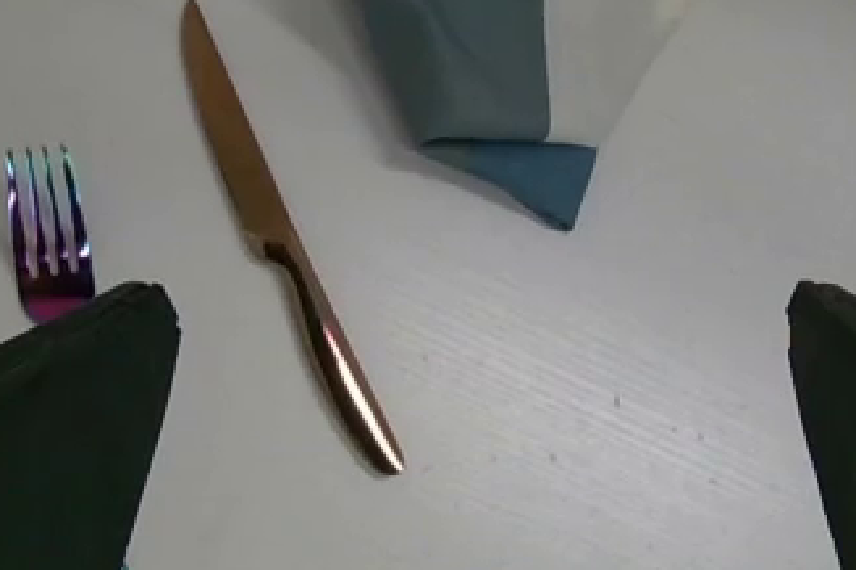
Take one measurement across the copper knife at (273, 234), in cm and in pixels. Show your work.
Real size ≈ 20.3 cm
Opposite edges: (179, 25), (382, 474)
Size in the image = √((382 − 179)² + (474 − 25)²) = 493 px
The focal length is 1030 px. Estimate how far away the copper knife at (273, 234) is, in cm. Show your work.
Depth = focal length × real size ÷ size in the image = 1030 × 20.3 ÷ 493 = 42.4 cm
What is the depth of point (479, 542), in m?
0.405
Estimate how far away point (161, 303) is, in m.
0.147
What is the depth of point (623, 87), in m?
0.474
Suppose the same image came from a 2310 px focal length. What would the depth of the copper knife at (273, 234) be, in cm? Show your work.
Depth = focal length × real size ÷ size in the image = 2310 × 20.3 ÷ 493 = 95.1 cm
